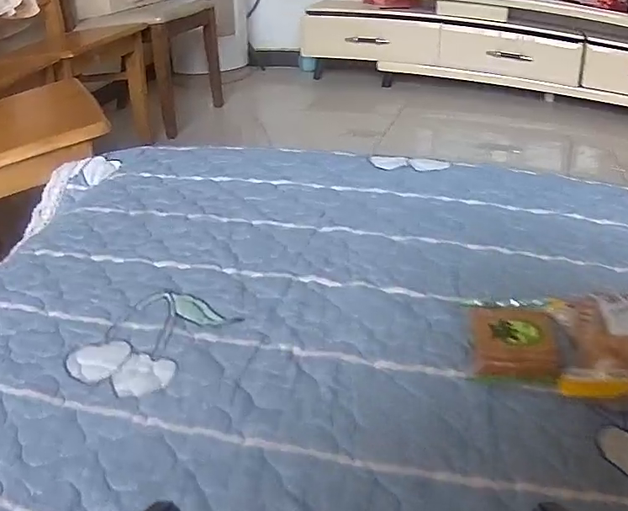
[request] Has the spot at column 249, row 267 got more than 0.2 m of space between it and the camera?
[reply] Yep
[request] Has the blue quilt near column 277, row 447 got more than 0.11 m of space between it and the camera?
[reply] Yep
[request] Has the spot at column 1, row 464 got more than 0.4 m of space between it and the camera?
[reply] Nope
